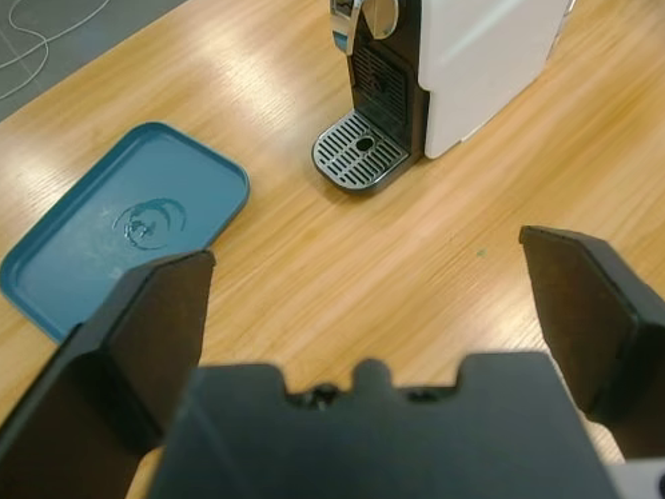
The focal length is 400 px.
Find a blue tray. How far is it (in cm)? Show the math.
Location: (159, 198)
Endpoints: (35, 321), (208, 148)
Size in pixels = sqrt((208 - 35)^2 + (321 - 148)^2) = 245 px
Actual size: about 24.0 cm
Distance from the camera = focal length * actual size / size in pixels = 400 * 24.0 / 245 = 39.2 cm
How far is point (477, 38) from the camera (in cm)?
30.5
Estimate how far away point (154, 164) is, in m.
0.436
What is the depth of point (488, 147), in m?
0.420
